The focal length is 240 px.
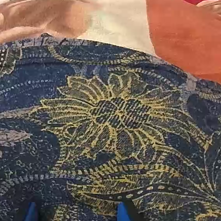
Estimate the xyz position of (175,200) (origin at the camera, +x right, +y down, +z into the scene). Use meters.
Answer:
(0.035, 0.046, 0.117)

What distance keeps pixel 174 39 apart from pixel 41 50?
145mm

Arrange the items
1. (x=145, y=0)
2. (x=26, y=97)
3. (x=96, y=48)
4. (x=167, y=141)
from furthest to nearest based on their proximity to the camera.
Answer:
(x=145, y=0) → (x=96, y=48) → (x=26, y=97) → (x=167, y=141)

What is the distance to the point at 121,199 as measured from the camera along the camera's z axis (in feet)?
0.380

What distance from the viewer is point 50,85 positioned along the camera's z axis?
17.4 cm

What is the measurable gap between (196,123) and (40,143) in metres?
0.105

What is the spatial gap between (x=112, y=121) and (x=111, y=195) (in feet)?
0.171

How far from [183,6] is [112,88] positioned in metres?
0.202

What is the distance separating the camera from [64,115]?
15.5cm

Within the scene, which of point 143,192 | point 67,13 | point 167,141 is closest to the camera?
point 143,192

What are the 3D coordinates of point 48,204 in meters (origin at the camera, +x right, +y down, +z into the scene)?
(-0.030, 0.046, 0.107)

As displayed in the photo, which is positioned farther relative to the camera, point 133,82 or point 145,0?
point 145,0

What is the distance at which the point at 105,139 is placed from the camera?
0.470ft

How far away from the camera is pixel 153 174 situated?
0.420 feet

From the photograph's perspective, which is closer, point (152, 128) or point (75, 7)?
point (152, 128)

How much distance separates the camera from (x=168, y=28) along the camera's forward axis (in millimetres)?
260

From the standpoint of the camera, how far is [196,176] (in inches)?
5.14

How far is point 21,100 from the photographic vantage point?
0.164 meters

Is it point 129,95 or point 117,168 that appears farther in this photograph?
point 129,95

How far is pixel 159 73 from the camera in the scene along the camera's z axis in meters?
0.189

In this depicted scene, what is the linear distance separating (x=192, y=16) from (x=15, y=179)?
0.920 feet

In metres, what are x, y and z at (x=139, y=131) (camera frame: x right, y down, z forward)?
(0.018, 0.013, 0.149)

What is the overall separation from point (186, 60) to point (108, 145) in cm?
14.6
